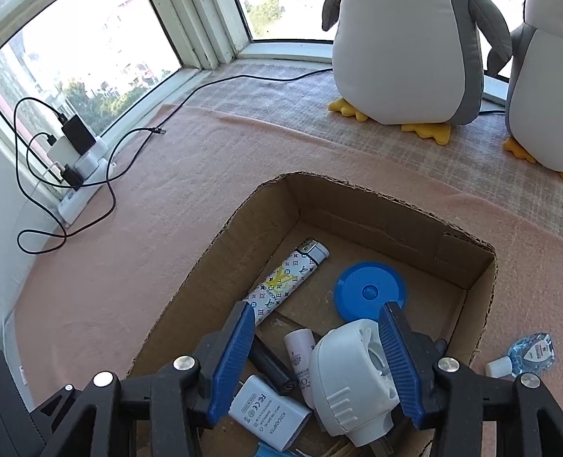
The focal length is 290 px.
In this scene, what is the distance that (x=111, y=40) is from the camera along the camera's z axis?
0.392m

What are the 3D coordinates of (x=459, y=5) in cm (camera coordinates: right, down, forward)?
(14.9, -20.1, 16.0)

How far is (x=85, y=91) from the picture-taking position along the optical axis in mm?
404

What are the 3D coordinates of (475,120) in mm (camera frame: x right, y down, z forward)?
(227, -132, 269)

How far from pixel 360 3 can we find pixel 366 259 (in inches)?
9.55

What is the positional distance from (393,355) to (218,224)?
0.759 feet

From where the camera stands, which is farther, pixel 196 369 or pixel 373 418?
pixel 373 418

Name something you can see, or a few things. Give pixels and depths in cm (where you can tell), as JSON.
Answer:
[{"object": "small clear bottle", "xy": [525, 355]}, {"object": "white plug adapter", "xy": [351, 381], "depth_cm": 12.2}, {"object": "patterned lighter", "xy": [286, 280], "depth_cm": 21.0}, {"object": "cardboard box", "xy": [389, 208], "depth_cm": 17.2}, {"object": "blue disc", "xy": [370, 291], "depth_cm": 18.3}, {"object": "white USB charger", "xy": [268, 416], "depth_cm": 15.3}]

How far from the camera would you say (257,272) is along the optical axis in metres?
0.230

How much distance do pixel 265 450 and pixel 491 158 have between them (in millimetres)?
333

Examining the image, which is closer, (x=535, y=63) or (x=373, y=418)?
(x=373, y=418)

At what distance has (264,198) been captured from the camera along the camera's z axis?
0.213 meters

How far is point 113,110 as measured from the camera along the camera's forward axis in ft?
1.544

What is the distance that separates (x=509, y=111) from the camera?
20.7 centimetres

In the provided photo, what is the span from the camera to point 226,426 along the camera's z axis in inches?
6.82

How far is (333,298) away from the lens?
0.205 metres

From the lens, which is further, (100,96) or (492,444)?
(100,96)

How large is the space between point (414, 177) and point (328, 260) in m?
0.116
